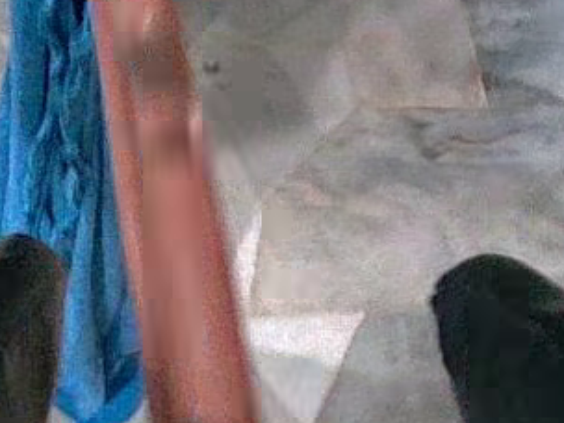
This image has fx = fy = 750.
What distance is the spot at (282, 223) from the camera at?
93.8 centimeters from the camera.
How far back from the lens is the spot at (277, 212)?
Approximately 94.3 centimeters.
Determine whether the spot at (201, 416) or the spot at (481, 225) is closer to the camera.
The spot at (201, 416), it seems.
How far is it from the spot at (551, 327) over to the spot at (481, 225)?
Estimated: 94.5 centimeters.
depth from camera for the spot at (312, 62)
Somewhere near 105.0 centimeters.
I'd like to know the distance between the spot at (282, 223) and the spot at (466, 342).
I get 84.1 centimeters.
